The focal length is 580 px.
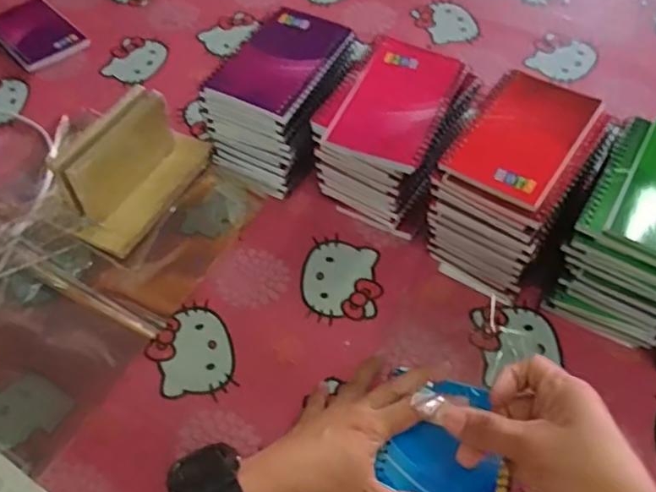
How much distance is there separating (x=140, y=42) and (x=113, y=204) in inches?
11.30

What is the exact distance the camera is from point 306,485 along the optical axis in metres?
0.328

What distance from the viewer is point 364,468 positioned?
348mm

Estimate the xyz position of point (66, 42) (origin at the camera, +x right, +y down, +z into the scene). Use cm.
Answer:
(-32.5, -25.1, 73.7)

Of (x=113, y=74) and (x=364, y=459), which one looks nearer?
(x=364, y=459)

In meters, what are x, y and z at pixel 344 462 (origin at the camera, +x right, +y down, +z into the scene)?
(0.010, 0.132, 0.344)

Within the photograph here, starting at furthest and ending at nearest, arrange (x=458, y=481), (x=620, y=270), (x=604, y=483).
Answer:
(x=620, y=270) > (x=458, y=481) > (x=604, y=483)

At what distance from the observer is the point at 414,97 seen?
50.2cm

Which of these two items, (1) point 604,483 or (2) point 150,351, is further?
(2) point 150,351

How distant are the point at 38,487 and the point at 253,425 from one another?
0.170 m

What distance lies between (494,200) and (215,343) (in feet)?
0.853

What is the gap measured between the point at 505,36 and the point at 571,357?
424 mm

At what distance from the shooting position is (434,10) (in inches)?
29.62

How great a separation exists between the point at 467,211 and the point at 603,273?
11.1 cm

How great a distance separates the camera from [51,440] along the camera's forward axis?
1.498ft

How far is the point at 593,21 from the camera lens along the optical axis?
0.723 metres

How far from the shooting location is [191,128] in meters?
0.647

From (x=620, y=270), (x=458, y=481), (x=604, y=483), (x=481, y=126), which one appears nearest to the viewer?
(x=604, y=483)

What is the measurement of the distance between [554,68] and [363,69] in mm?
279

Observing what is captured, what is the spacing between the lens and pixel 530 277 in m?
0.509

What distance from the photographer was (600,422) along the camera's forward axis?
0.281m

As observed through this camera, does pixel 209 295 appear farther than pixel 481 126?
Yes

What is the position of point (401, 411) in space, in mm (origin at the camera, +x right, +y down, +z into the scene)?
(50, 111, 382)
